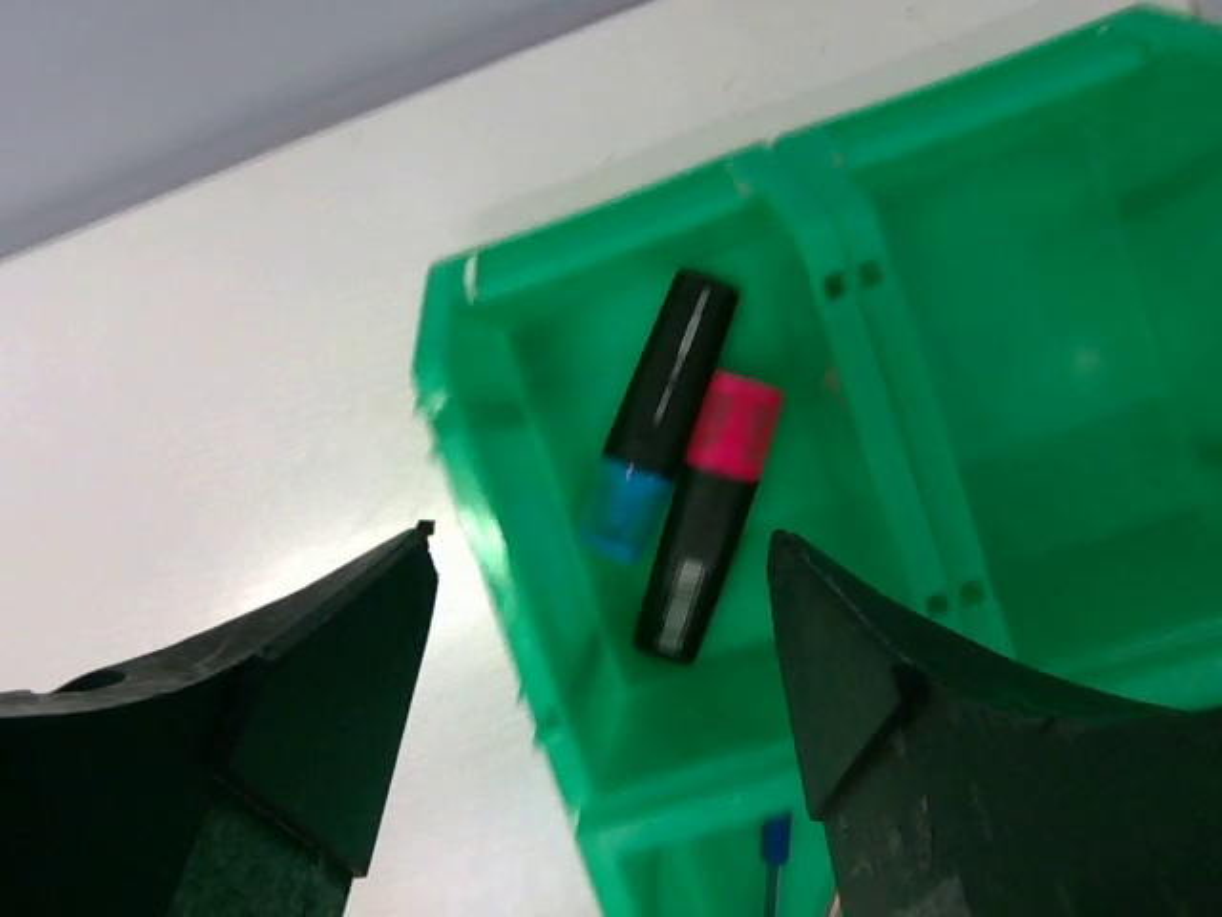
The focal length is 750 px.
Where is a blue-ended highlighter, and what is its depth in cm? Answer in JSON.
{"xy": [659, 409], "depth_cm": 25.7}
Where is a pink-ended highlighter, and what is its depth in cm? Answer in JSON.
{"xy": [718, 478], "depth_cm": 25.7}
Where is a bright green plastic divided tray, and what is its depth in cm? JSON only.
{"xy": [974, 262], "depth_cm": 25.8}
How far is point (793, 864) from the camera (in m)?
0.278
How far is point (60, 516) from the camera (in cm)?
30.2
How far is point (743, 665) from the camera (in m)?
0.268
